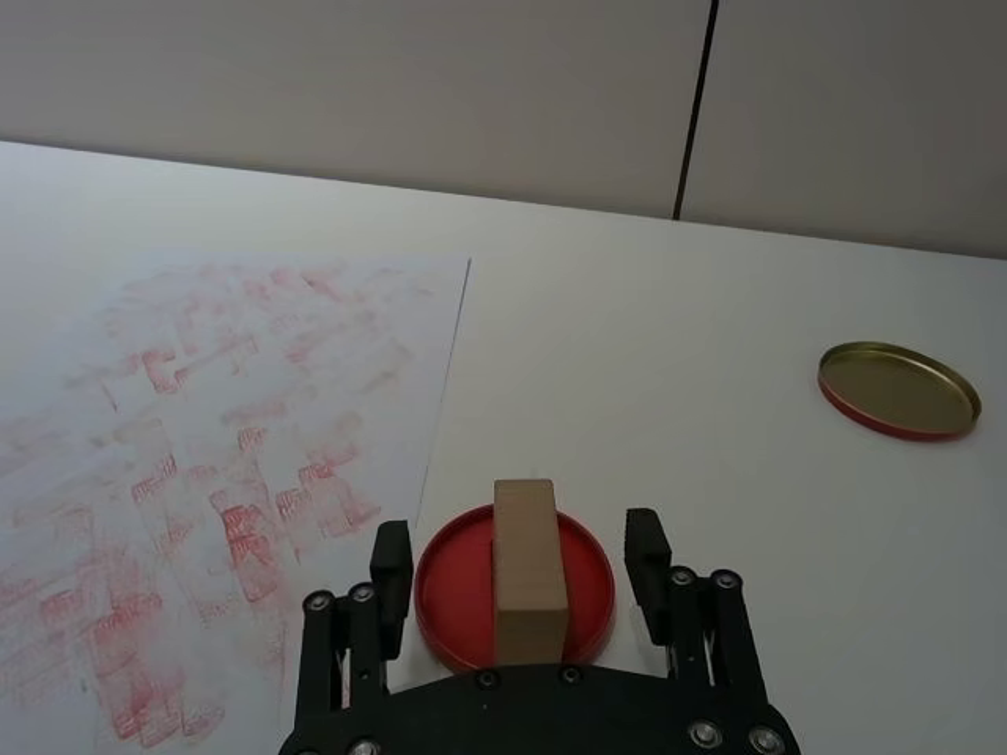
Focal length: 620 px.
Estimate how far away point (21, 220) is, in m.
0.412
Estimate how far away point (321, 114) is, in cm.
46.4
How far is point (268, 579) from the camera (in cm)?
20.2
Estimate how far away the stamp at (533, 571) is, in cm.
15.3
